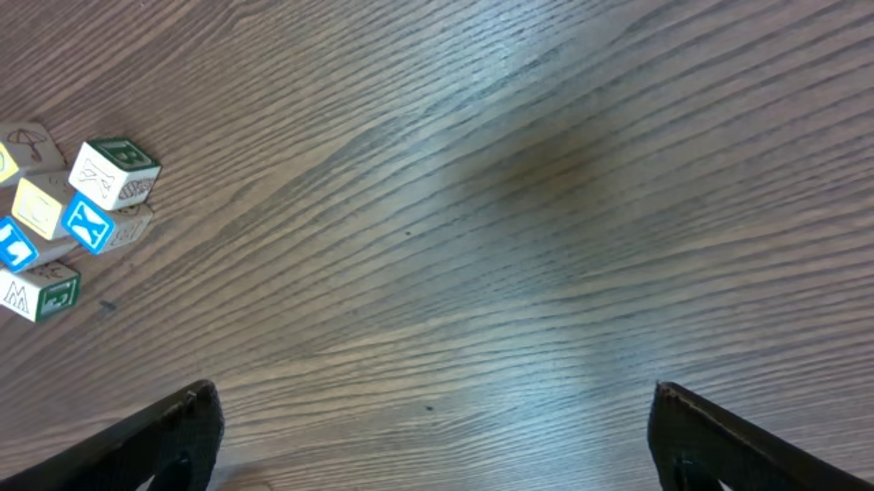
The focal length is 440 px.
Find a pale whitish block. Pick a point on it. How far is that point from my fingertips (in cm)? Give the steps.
Where the fingertips would meet: pixel (432, 406), depth ~ 9.5 cm
Pale whitish block: pixel (114, 175), depth ~ 25.3 cm
Forward = object depth - fingertip depth = 25.3 - 9.5 = 15.8 cm
Right of the fingertips ~ -18.4 cm
Down from the fingertips ~ -7.4 cm
Total distance = sqrt(forward**2 + right**2 + down**2) = sqrt(15.8**2 + (-18.4)**2 + (-7.4)**2) = 25.4 cm
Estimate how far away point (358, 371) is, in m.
0.298
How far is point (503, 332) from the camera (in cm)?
26.8
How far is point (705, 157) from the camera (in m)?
0.218
